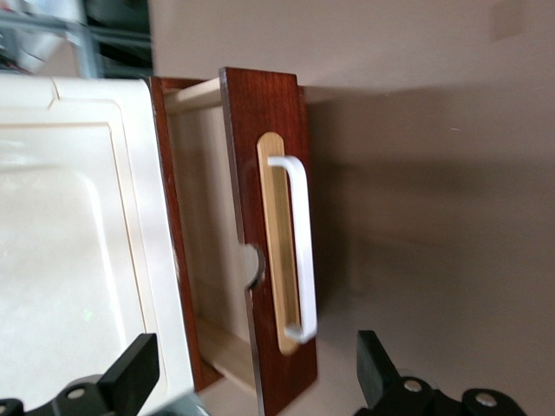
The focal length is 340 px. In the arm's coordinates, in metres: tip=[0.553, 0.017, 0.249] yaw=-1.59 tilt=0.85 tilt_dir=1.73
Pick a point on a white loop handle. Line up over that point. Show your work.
White loop handle: at (297, 246)
Spot straight below the gripper: (458, 214)
Gap right in the image: about -0.070 m
Gap up in the image: about -0.011 m
Image right, in the arm's axes = (cos(yaw), sin(yaw)) = (cos(-1.59), sin(-1.59)) = (-0.019, -1.000)
Image up, in the arm's axes = (-sin(yaw), cos(yaw)) = (1.000, -0.019)
Move = gap right * image right + gap up * image up = -0.070 * (-0.019, -1.000) + (-0.011) * (1.000, -0.019) = (-0.010, 0.070) m
Goal = tip + move = (0.553, 0.017) + (-0.010, 0.070) = (0.543, 0.087) m
Distance to move = sqrt((-0.010)^2 + 0.070^2) = 0.071 m
Lined up to begin with (within 0.02 m)? 0.071 >= 0.02, so no
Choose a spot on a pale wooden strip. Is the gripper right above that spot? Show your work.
Pale wooden strip: at (276, 243)
Spot straight below the gripper: (458, 214)
Gap right in the image: about -0.090 m
Gap up in the image: about -0.013 m
Image right, in the arm's axes = (cos(yaw), sin(yaw)) = (cos(-1.59), sin(-1.59)) = (-0.019, -1.000)
Image up, in the arm's axes = (-sin(yaw), cos(yaw)) = (1.000, -0.019)
Move = gap right * image right + gap up * image up = -0.090 * (-0.019, -1.000) + (-0.013) * (1.000, -0.019) = (-0.011, 0.090) m
Goal = tip + move = (0.553, 0.017) + (-0.011, 0.090) = (0.542, 0.107) m
Distance to move = sqrt((-0.011)^2 + 0.090^2) = 0.091 m
Lined up (within 0.02 m)? 0.091 >= 0.02, so no
